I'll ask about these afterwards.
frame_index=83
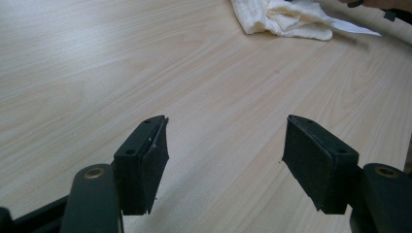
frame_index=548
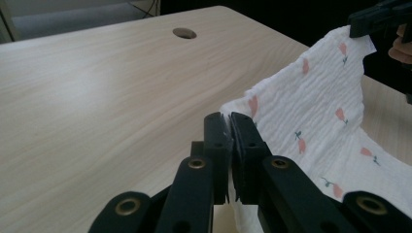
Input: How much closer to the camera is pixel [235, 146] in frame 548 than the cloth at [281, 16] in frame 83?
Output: 8.2 inches.
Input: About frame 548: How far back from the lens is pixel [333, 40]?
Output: 9.2 inches.
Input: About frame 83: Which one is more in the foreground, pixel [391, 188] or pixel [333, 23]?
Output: Pixel [391, 188].
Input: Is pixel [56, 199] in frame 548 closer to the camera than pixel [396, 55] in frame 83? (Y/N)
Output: Y.
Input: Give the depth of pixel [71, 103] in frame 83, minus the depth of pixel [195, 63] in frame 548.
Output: -7.3 inches.
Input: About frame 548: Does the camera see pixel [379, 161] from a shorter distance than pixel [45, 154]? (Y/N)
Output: N.
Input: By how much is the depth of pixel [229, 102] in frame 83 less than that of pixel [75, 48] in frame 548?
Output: 4.2 inches.
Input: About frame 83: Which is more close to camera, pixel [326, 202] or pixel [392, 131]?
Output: Pixel [326, 202].
